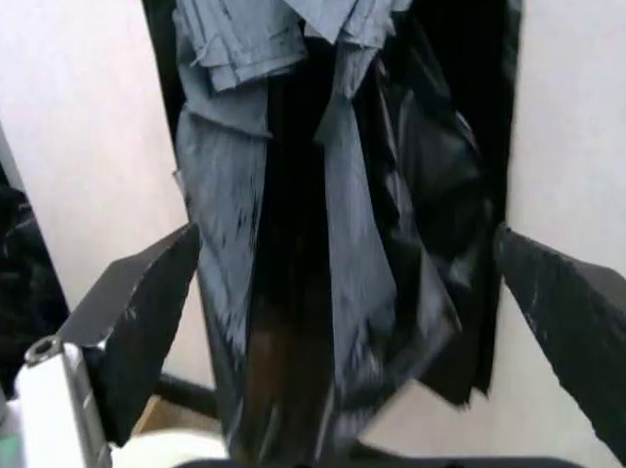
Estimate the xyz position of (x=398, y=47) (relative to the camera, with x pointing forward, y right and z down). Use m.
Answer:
(0.234, 0.058, -0.096)

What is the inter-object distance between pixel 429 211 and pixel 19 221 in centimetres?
93.0

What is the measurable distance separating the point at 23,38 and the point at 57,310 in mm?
433

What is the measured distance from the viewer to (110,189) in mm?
520

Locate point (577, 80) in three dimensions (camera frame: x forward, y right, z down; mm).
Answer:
(268, 206, -90)

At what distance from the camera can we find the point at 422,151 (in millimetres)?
250

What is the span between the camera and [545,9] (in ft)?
0.856

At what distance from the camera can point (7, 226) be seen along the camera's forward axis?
77.2cm

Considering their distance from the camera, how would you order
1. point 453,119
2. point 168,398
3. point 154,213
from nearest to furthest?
point 453,119, point 154,213, point 168,398

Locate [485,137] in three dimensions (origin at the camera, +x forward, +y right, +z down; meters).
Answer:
(0.237, 0.118, -0.050)

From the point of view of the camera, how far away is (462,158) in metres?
0.245

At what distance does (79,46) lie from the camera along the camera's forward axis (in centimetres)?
44.7

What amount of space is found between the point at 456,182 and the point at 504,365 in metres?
0.208

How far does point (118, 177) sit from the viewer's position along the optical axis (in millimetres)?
504

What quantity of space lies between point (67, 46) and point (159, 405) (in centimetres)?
44.6

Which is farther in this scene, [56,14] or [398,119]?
[56,14]

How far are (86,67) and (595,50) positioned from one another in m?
0.558

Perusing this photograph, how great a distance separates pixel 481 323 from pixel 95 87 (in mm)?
514

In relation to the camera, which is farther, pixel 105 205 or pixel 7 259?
pixel 7 259

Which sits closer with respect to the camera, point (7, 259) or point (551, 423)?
point (551, 423)

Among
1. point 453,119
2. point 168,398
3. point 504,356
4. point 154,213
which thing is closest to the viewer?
point 453,119

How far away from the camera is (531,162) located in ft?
0.978

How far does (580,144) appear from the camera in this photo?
0.281 metres
